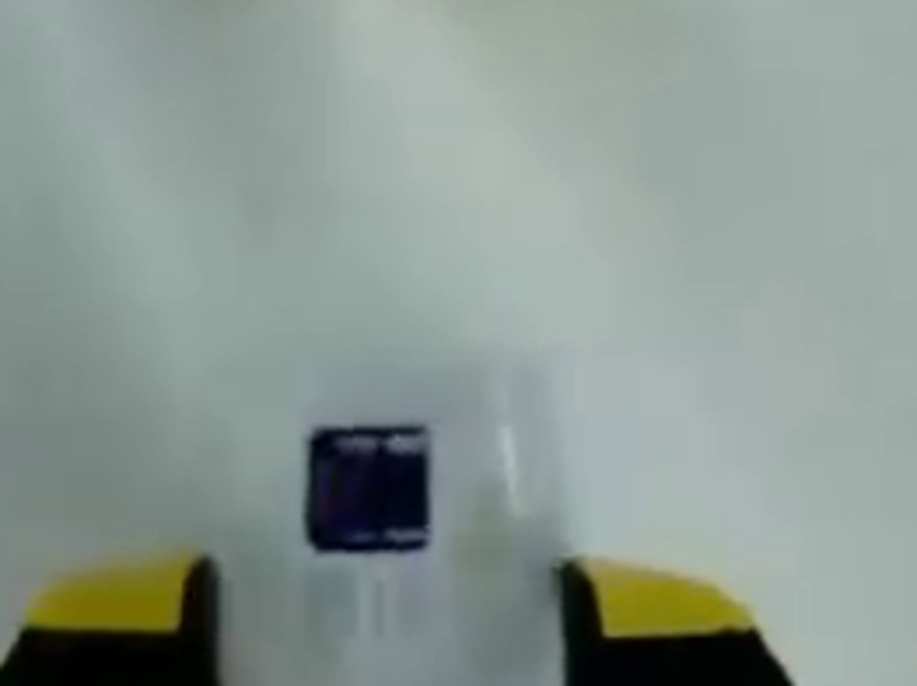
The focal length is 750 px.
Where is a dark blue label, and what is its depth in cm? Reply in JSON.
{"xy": [390, 526], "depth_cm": 13.6}
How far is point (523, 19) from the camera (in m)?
0.169
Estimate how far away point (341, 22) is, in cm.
16.8
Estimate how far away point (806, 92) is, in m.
0.166
